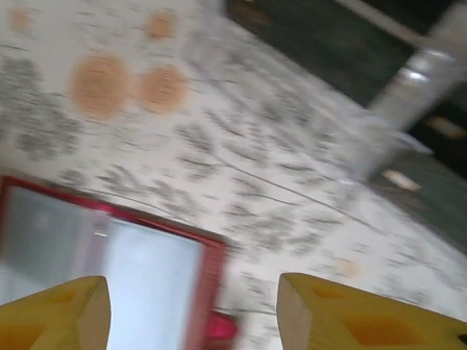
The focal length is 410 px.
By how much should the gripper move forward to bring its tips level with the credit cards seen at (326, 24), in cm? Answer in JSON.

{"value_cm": 9.5}

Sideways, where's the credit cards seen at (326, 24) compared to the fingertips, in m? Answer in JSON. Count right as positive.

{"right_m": 0.054}

